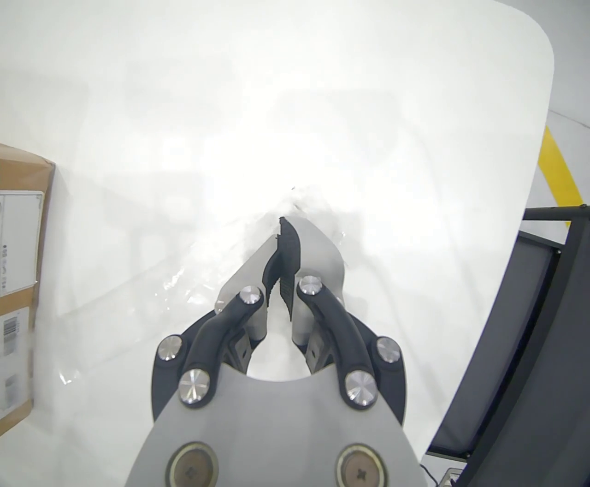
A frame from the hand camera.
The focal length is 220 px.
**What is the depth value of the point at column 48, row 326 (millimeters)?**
Roughly 160 mm.

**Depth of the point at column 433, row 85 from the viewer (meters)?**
Roughly 0.118 m.

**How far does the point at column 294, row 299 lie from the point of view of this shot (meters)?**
Roughly 0.082 m.

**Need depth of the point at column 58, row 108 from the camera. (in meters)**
Roughly 0.140 m.

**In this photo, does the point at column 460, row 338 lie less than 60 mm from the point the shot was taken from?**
No.

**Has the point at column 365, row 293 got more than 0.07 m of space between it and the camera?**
Yes.

